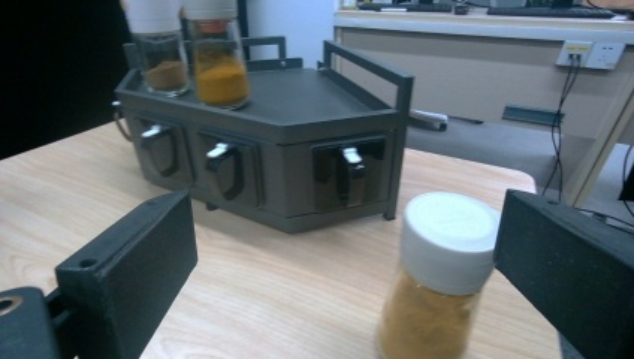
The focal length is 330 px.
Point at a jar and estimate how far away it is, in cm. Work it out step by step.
Pixel: (437, 275)
Edge pixels: (400, 271), (481, 290)
Apparent size = sqrt((481 - 400)^2 + (290 - 271)^2) = 83 px
True size: about 4.6 cm
Depth = focal length * true size / apparent size = 330 * 4.6 / 83 = 18.3 cm
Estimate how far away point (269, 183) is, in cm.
34.0
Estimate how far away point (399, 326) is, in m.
0.214
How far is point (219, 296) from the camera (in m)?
0.306
